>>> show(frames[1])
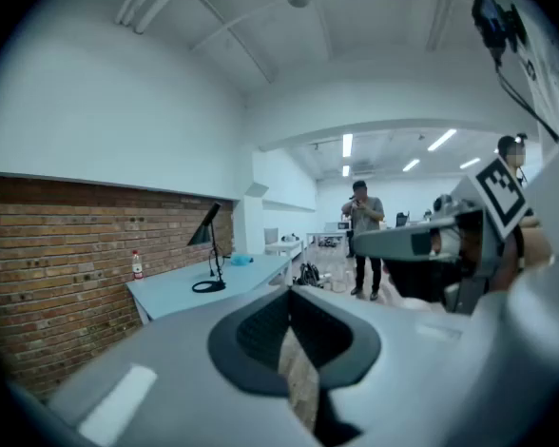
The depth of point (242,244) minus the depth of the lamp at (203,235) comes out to 103 centimeters.
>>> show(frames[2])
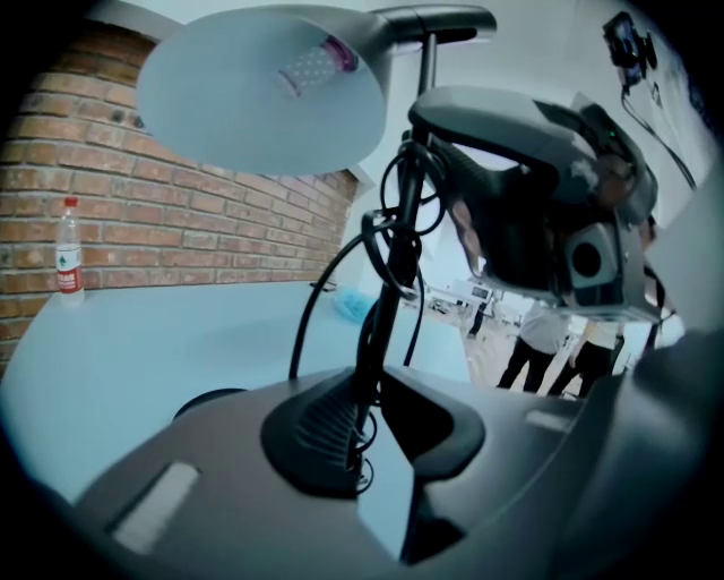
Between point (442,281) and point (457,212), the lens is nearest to point (457,212).
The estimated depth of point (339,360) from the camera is 34 centimeters.
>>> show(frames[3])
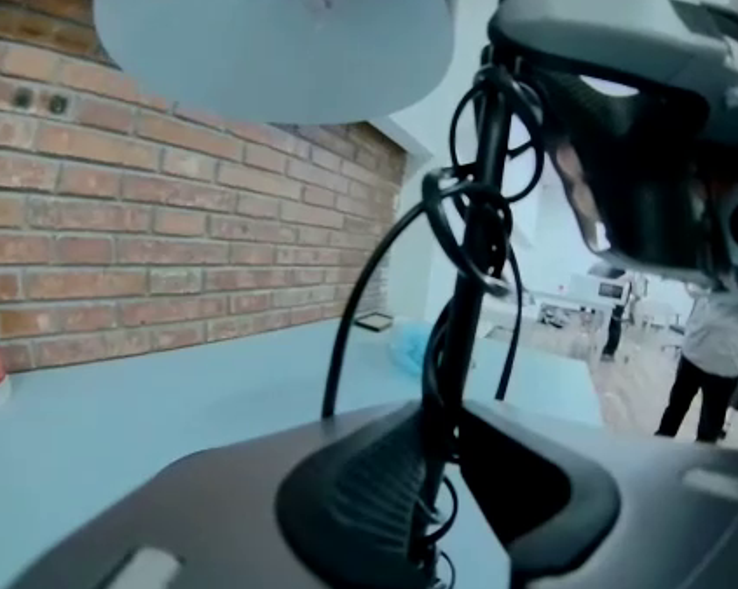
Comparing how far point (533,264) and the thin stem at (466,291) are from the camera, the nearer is the thin stem at (466,291).
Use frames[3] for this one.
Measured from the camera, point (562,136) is 7 centimeters away.
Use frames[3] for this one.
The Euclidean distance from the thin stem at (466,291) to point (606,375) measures 321 centimeters.
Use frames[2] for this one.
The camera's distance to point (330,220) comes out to 94 centimeters.
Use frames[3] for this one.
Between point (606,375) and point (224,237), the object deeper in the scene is point (606,375).
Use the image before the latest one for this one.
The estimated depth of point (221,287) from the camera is 50 centimeters.
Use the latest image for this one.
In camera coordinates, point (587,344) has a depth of 301 centimeters.
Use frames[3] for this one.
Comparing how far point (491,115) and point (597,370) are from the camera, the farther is point (597,370).
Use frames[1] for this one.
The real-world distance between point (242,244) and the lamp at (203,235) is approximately 105 centimeters.
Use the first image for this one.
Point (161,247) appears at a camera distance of 99 centimeters.
